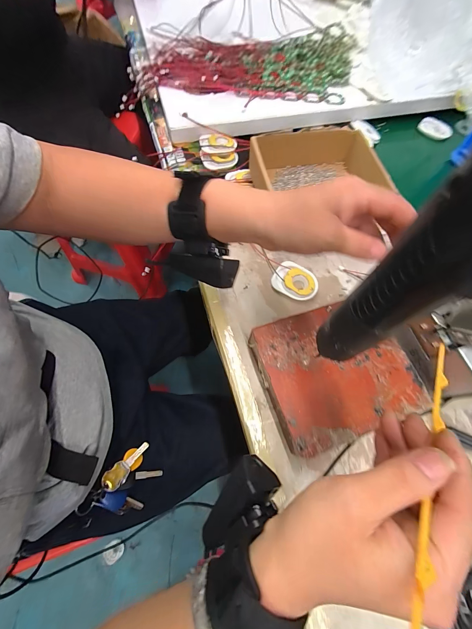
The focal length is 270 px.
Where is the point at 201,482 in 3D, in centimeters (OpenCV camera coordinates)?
(-5.8, 28.5, 44.8)

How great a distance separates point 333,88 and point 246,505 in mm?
630

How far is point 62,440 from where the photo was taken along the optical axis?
1.014ft

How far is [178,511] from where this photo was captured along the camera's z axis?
1.756 ft

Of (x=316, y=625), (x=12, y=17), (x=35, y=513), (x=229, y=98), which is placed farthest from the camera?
(x=12, y=17)

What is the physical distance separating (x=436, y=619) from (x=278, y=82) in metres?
0.634

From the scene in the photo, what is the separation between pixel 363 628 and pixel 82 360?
1.306 feet

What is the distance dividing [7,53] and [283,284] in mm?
777

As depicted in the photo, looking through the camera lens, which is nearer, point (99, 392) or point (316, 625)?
point (316, 625)

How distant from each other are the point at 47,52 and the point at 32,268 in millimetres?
718

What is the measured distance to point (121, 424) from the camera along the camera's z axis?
1.351 feet

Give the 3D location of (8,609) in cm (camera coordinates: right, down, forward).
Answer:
(-35.1, 45.5, 40.8)

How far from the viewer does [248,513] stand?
0.602ft

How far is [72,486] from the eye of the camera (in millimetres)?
307

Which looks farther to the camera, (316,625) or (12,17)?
(12,17)

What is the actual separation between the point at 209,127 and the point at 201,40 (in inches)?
8.27

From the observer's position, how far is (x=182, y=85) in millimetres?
456

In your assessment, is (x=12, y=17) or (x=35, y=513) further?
(x=12, y=17)

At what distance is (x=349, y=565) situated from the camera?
0.118 meters

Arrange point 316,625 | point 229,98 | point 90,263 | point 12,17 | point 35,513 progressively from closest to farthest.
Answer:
1. point 316,625
2. point 35,513
3. point 229,98
4. point 12,17
5. point 90,263

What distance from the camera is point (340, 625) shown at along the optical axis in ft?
0.725

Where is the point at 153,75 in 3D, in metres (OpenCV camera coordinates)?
(-0.146, -0.426, 0.471)

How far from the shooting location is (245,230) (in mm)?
213
